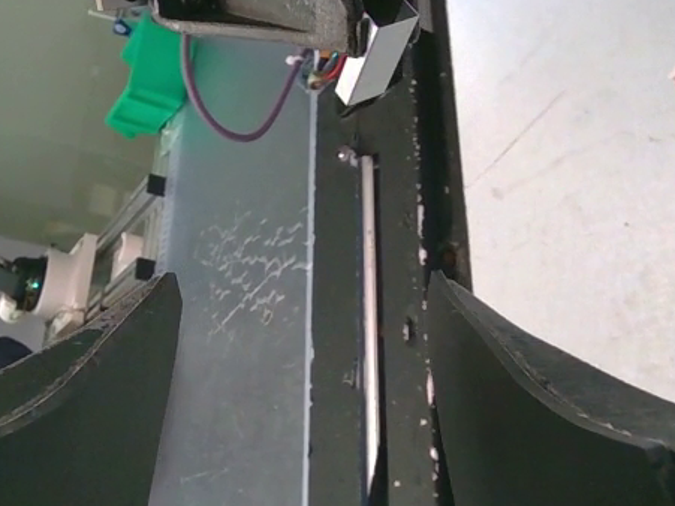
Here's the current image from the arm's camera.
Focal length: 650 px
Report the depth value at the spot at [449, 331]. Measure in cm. 13 centimeters or so.
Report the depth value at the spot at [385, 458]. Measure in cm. It's 38 centimeters away.
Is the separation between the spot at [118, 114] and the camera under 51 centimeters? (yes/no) No
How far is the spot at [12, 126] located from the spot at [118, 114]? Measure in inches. Best guess: 36 inches.
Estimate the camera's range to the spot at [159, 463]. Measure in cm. Approximately 67 centimeters.
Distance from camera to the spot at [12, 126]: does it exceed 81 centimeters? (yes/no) Yes
